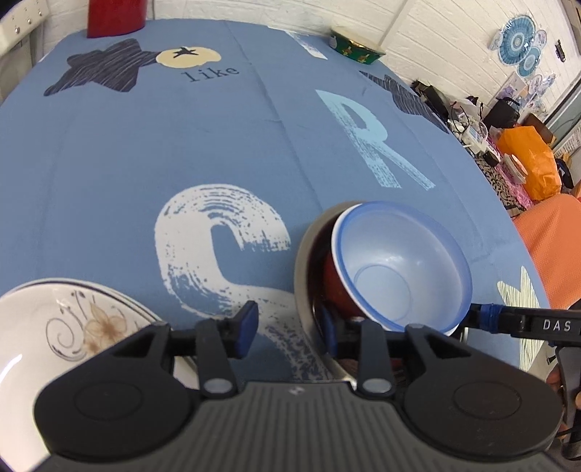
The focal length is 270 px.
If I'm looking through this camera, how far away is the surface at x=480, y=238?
Somewhere near 333 mm.
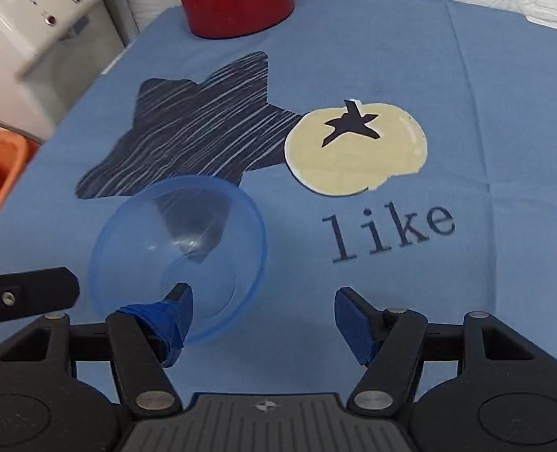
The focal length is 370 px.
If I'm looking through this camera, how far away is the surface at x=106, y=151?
Somewhere near 311 mm.
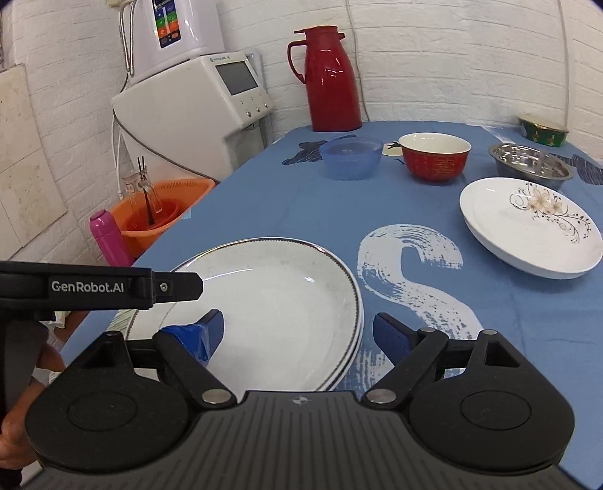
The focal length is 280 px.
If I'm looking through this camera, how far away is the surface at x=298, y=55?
Somewhere near 663 mm.
